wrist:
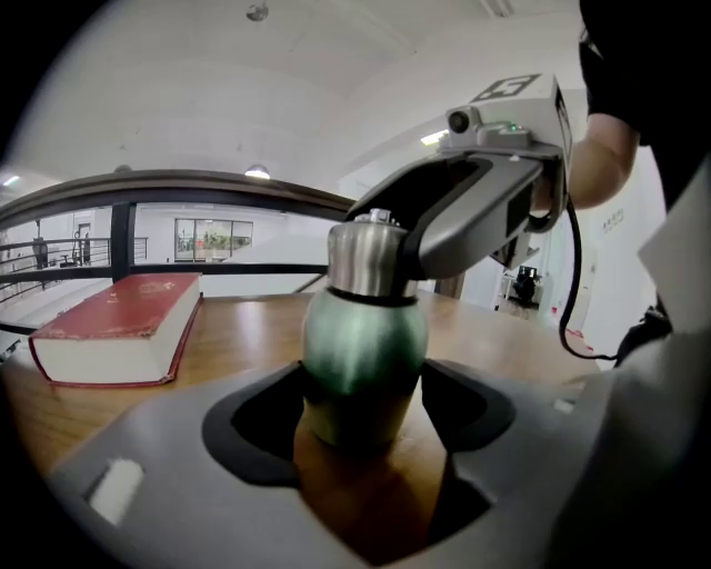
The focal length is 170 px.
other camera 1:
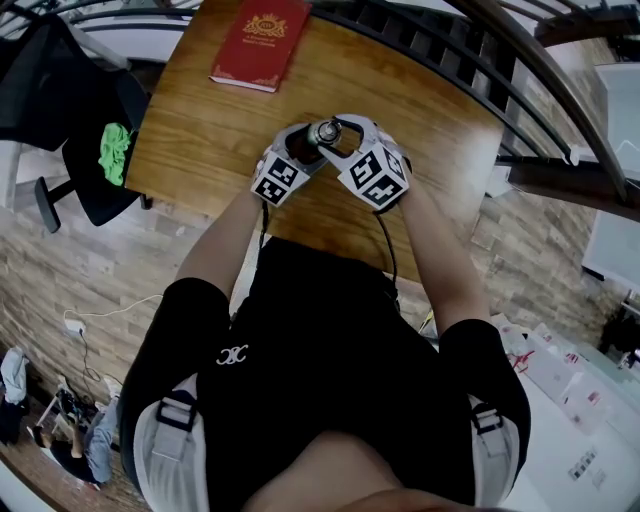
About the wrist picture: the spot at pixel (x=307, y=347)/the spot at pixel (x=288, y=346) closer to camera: spot at pixel (x=307, y=347)
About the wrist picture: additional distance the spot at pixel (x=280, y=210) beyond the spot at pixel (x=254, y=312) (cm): 15.4
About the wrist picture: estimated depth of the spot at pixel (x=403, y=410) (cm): 9.4
